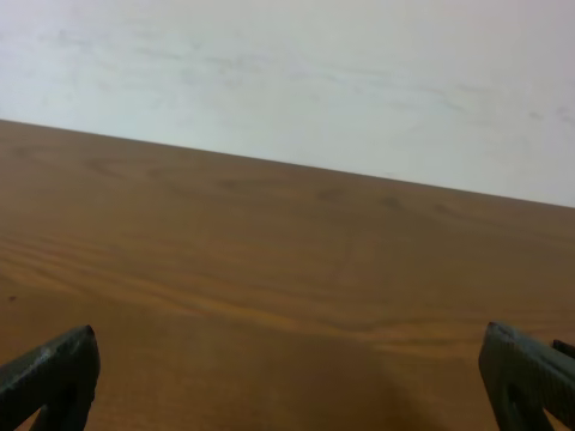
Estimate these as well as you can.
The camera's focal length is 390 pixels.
Prompt: What is the depth value of the spot at pixel (x=96, y=146)?
Response: ~583 millimeters

Prompt: Is the distance from the camera to the spot at pixel (x=242, y=359) greater than the distance to the spot at pixel (x=333, y=207)?
Response: no

Prompt: how far away is the spot at pixel (x=18, y=65) from the camera in this shot
Response: ~590 millimeters

Prompt: Depth of the spot at pixel (x=297, y=194) from the viewer?
Response: ~526 millimeters

Prompt: How far into the scene is the spot at pixel (x=212, y=114), counting from the camera?
Response: ~584 millimeters

Prompt: What distance separates the spot at pixel (x=64, y=72) from the camera?
Response: ~584 millimeters

